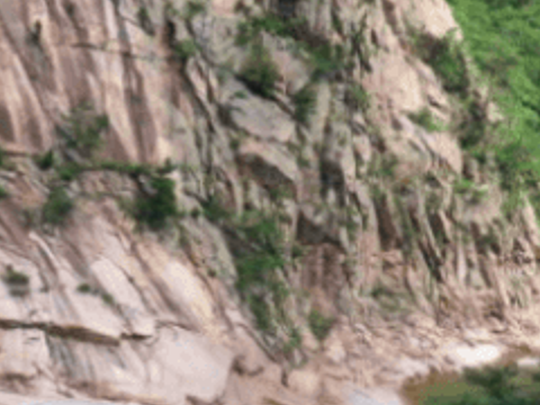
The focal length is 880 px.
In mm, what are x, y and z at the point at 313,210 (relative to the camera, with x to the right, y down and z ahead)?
(1407, 310, 29470)

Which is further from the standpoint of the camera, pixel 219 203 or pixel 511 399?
pixel 219 203

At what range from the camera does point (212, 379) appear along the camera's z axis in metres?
22.4

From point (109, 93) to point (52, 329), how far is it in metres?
7.92

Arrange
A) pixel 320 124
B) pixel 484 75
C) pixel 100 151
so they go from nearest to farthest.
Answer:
1. pixel 100 151
2. pixel 320 124
3. pixel 484 75

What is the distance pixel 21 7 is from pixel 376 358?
15.7 meters

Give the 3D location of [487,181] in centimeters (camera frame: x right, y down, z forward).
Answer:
(890, -79, 3753)

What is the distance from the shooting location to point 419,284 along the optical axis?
112 ft

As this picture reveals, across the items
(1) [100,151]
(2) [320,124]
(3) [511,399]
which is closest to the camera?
(3) [511,399]

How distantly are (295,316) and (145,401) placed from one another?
7750mm

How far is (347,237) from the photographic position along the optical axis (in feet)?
100

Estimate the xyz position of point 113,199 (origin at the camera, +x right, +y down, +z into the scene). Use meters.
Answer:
(-4.46, -0.07, 24.88)

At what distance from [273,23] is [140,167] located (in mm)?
7478

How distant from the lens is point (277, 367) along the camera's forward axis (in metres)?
25.3

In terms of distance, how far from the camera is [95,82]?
25895 mm

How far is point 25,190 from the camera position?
23892mm

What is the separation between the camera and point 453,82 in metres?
37.2

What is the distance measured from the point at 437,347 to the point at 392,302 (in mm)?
2290

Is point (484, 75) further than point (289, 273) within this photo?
Yes

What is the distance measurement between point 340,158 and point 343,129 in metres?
1.05

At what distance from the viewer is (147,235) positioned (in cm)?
2484

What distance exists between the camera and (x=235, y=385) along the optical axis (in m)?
23.4
